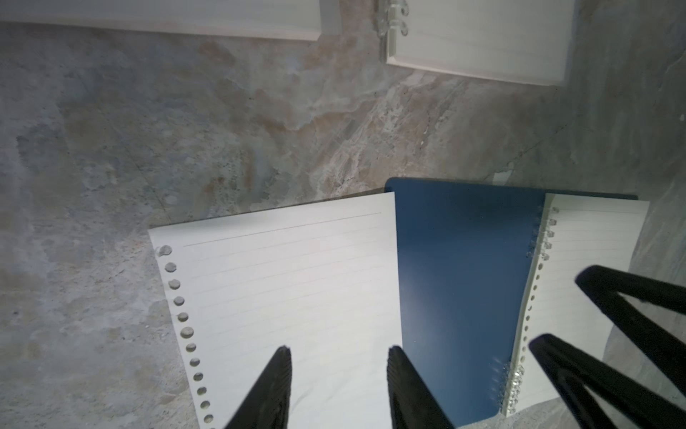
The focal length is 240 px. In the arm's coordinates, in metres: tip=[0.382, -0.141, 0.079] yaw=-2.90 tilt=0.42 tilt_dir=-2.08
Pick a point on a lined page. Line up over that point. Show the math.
Lined page: pixel (287, 276)
Going straight down, the gripper lands at: (308, 280)
Error right in the image ~ -0.014 m
Error up in the image ~ 0.005 m
Image right, in the arm's axes = (cos(yaw), sin(yaw)) = (cos(-2.90), sin(-2.90)) = (-0.971, -0.239)
Image up, in the arm's axes = (-sin(yaw), cos(yaw)) = (0.239, -0.971)
Move = error right * image right + error up * image up = -0.014 * (-0.971, -0.239) + 0.005 * (0.239, -0.971) = (0.015, -0.002) m
Target = tip + move = (0.382, -0.141) + (0.015, -0.002) = (0.397, -0.143) m
Length of the move = sqrt(0.015**2 + (-0.002)**2) = 0.015 m
Lined up to begin with (within 0.02 m)? 0.015 < 0.02, so yes
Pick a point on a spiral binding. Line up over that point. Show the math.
Spiral binding: pixel (541, 245)
Going straight down, the gripper lands at: (308, 280)
Error right in the image ~ 0.214 m
Error up in the image ~ 0.007 m
Image right, in the arm's axes = (cos(yaw), sin(yaw)) = (cos(-2.90), sin(-2.90)) = (-0.971, -0.239)
Image up, in the arm's axes = (-sin(yaw), cos(yaw)) = (0.239, -0.971)
Move = error right * image right + error up * image up = 0.214 * (-0.971, -0.239) + 0.007 * (0.239, -0.971) = (-0.206, -0.058) m
Target = tip + move = (0.382, -0.141) + (-0.206, -0.058) = (0.176, -0.199) m
Length of the move = sqrt((-0.206)**2 + (-0.058)**2) = 0.214 m
Lined up to begin with (within 0.02 m)? 0.214 >= 0.02, so no
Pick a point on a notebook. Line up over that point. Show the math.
Notebook: pixel (489, 39)
Going straight down, the gripper lands at: (308, 280)
Error right in the image ~ 0.123 m
Error up in the image ~ 0.150 m
Image right, in the arm's axes = (cos(yaw), sin(yaw)) = (cos(-2.90), sin(-2.90)) = (-0.971, -0.239)
Image up, in the arm's axes = (-sin(yaw), cos(yaw)) = (0.239, -0.971)
Move = error right * image right + error up * image up = 0.123 * (-0.971, -0.239) + 0.150 * (0.239, -0.971) = (-0.084, -0.175) m
Target = tip + move = (0.382, -0.141) + (-0.084, -0.175) = (0.298, -0.316) m
Length of the move = sqrt((-0.084)**2 + (-0.175)**2) = 0.194 m
Lined up to begin with (within 0.02 m)? 0.194 >= 0.02, so no
